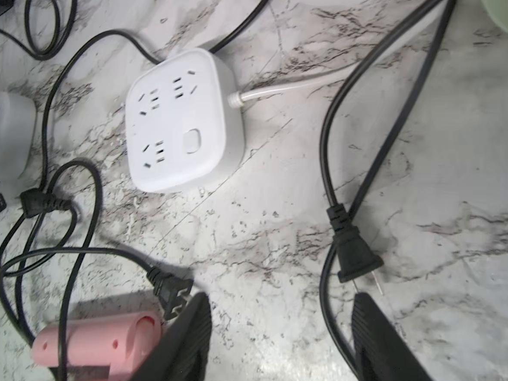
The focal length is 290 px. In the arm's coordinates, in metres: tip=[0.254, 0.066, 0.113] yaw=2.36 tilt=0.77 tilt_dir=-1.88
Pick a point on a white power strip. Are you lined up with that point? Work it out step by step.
White power strip: at (185, 127)
Spot straight below the gripper: (342, 268)
Offset right in the picture ≈ -0.114 m
Offset up in the picture ≈ 0.090 m
Picture right, in the arm's axes = (cos(yaw), sin(yaw)) = (cos(2.36), sin(2.36)) = (-0.710, 0.704)
Picture up, in the arm's axes = (-sin(yaw), cos(yaw)) = (-0.704, -0.710)
Move = offset right · picture right + offset up · picture up = -0.114 · (-0.710, 0.704) + 0.090 · (-0.704, -0.710) = (0.018, -0.144) m
Target = tip + move = (0.254, 0.066) + (0.018, -0.144) = (0.272, -0.078) m
Length of the move = √(0.018² + (-0.144)²) = 0.145 m
Lined up (within 0.02 m)? 0.145 ≥ 0.02, so no
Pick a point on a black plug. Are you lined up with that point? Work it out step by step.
Black plug: at (38, 201)
Spot straight below the gripper: (342, 268)
Offset right in the picture ≈ -0.319 m
Offset up in the picture ≈ 0.039 m
Picture right, in the arm's axes = (cos(yaw), sin(yaw)) = (cos(2.36), sin(2.36)) = (-0.710, 0.704)
Picture up, in the arm's axes = (-sin(yaw), cos(yaw)) = (-0.704, -0.710)
Move = offset right · picture right + offset up · picture up = -0.319 · (-0.710, 0.704) + 0.039 · (-0.704, -0.710) = (0.199, -0.252) m
Target = tip + move = (0.254, 0.066) + (0.199, -0.252) = (0.453, -0.186) m
Length of the move = √(0.199² + (-0.252)²) = 0.321 m
Lined up (within 0.02 m)? 0.321 ≥ 0.02, so no
